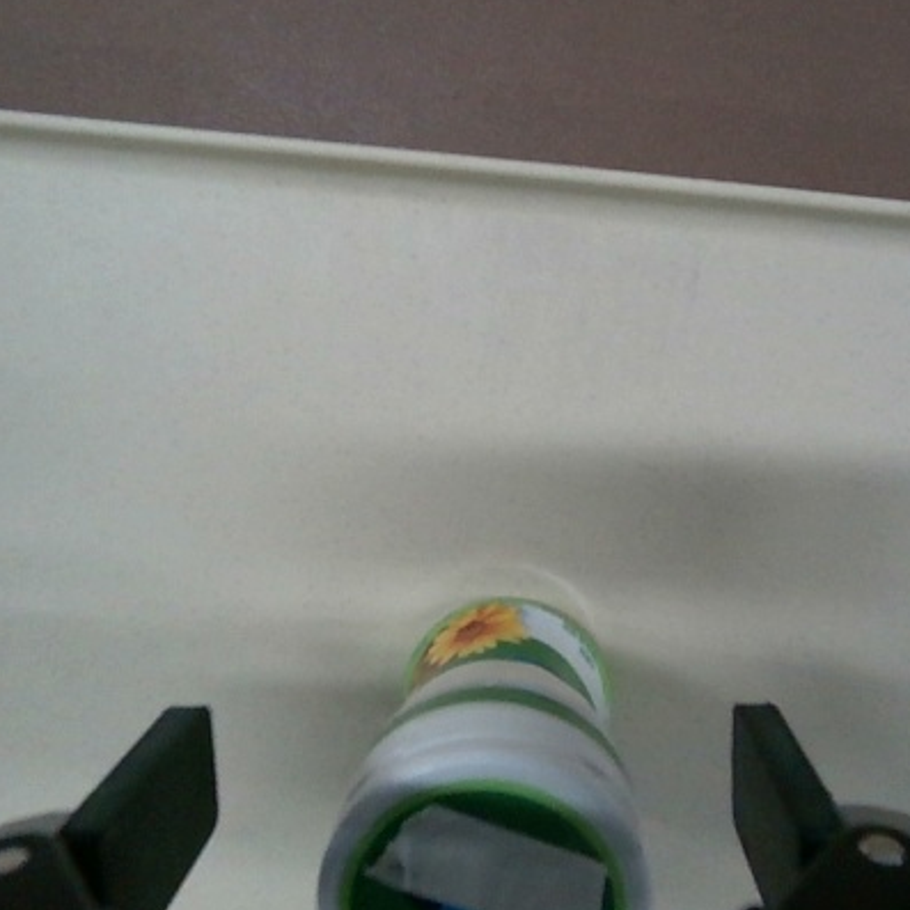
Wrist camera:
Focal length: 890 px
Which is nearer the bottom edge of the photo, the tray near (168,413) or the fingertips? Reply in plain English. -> The fingertips are nearer the bottom of the photo than the tray near (168,413).
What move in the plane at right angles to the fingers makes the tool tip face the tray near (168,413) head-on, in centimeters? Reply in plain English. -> Pointing the fingers straight at the tray near (168,413) calls for a shift of 8.2cm left and 4.3cm up.
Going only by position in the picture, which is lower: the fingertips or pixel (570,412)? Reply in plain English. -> The fingertips are lower in the picture.
